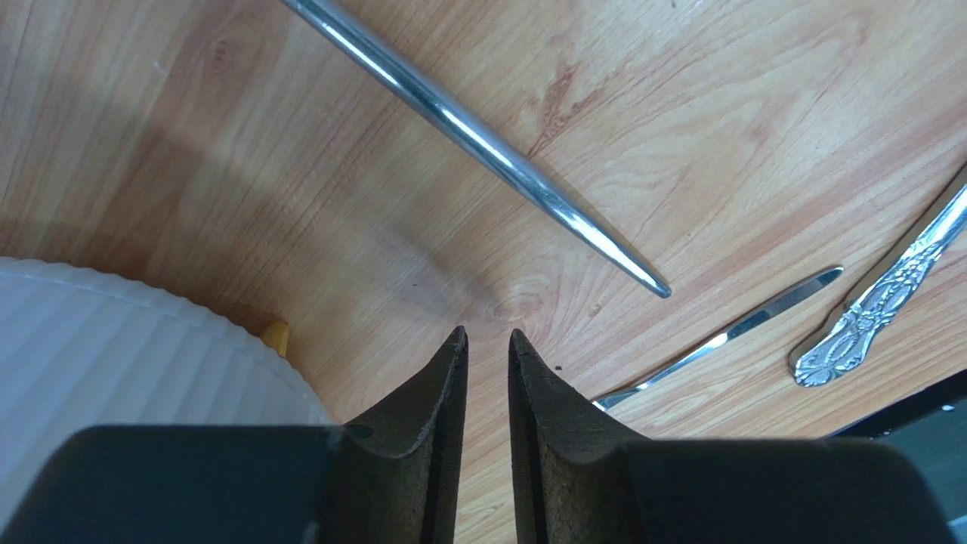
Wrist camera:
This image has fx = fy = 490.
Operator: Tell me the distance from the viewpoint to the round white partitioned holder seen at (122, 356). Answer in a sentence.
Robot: Its depth is about 10.1 cm.
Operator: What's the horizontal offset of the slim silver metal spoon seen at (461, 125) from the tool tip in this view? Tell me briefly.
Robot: Maybe 0.6 cm to the left.
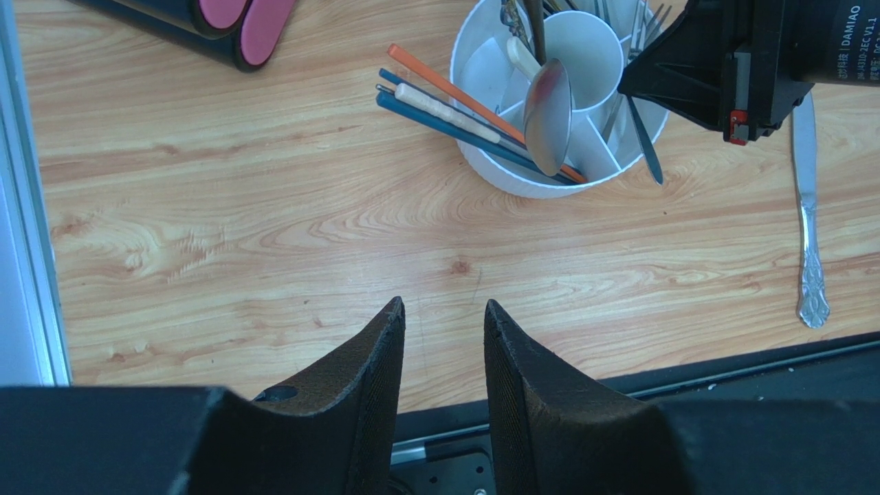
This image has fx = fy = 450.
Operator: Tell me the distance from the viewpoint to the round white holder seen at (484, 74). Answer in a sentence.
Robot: Its depth is about 33.5 cm.
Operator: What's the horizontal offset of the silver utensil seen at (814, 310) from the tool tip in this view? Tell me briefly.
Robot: Maybe 32.5 cm to the right.
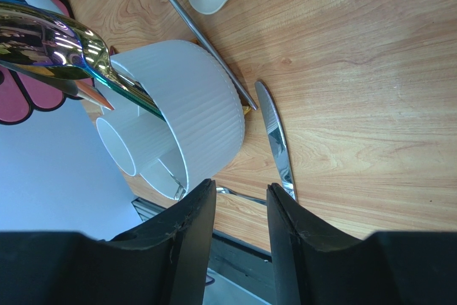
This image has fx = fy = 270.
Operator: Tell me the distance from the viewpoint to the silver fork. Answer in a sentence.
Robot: Its depth is about 40.7 cm.
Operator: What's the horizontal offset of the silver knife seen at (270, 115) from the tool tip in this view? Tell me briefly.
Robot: Maybe 2.8 cm to the right.
